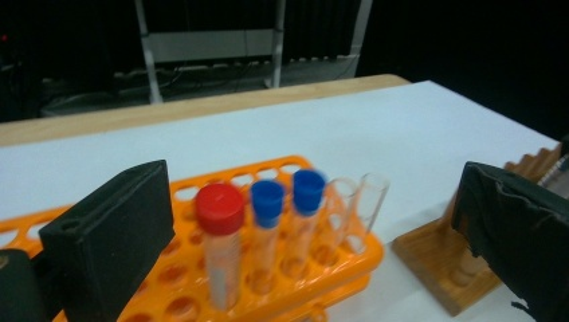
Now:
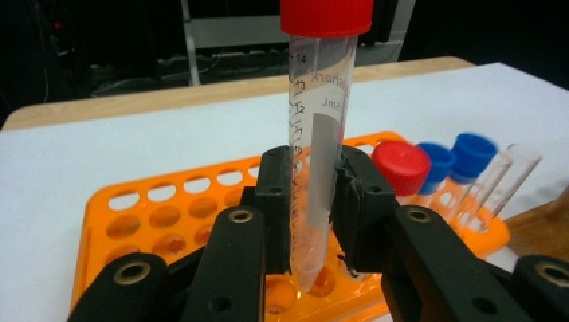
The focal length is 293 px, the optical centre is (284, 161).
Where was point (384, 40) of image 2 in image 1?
[346, 54]
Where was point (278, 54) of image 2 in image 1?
[242, 67]
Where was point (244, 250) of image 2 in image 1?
on the gripper
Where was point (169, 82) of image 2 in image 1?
[129, 96]
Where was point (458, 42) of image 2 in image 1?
[407, 58]
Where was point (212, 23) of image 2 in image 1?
[172, 37]
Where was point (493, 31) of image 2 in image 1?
[435, 48]
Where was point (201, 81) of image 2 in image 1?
[163, 95]
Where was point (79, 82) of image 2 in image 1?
[27, 97]
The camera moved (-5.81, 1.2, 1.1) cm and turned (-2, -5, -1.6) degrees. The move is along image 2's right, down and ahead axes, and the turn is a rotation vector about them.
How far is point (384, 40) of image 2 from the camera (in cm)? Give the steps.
Same point in image 1: (346, 54)
Lens distortion: small
Without the rotation = (346, 54) rotated by (2, 5, 1.6) degrees = (378, 42)
Parallax in x = 378 - 384 = -6 px, too small to triangulate
Depth ~ 258.3 cm
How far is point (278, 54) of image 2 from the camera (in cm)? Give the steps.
Same point in image 1: (242, 67)
Lens distortion: small
Without the rotation = (242, 67) rotated by (2, 5, 1.6) degrees = (270, 56)
Parallax in x = 270 - 278 = -8 px, too small to triangulate
Depth ~ 224.5 cm
